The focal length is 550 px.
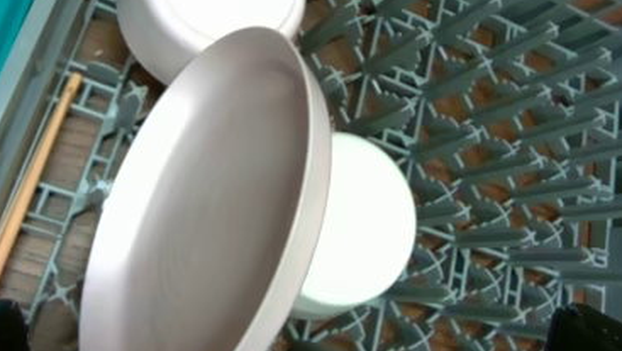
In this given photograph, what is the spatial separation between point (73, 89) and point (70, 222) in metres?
0.082

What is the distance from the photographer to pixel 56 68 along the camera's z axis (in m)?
0.312

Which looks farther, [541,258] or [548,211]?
[548,211]

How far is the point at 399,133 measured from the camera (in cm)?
42.3

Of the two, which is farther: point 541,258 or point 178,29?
point 541,258

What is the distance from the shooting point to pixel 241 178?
0.844 feet

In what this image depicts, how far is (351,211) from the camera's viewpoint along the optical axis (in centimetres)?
31.3

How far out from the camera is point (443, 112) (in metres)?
0.449

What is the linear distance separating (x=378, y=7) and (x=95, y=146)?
240 millimetres

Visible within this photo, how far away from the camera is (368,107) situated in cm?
42.3

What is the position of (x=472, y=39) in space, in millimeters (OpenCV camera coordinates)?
(137, -116, 466)

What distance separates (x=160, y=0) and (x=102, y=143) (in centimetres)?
10.6

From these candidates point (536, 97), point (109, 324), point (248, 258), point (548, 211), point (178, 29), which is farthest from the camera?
point (548, 211)

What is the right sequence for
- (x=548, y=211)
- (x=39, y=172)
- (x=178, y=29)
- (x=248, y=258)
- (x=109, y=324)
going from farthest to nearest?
(x=548, y=211), (x=39, y=172), (x=178, y=29), (x=109, y=324), (x=248, y=258)

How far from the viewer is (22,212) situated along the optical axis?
12.20 inches

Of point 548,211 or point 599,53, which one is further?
point 548,211

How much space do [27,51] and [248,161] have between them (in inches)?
4.70

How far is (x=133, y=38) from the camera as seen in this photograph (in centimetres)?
31.2

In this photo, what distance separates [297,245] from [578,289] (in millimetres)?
377

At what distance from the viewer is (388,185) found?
0.325 meters

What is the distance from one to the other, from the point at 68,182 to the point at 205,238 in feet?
0.440

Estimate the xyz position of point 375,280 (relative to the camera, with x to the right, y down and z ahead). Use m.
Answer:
(0.036, 0.058, 0.314)

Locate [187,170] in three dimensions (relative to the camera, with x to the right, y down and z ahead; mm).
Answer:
(-66, -3, 290)
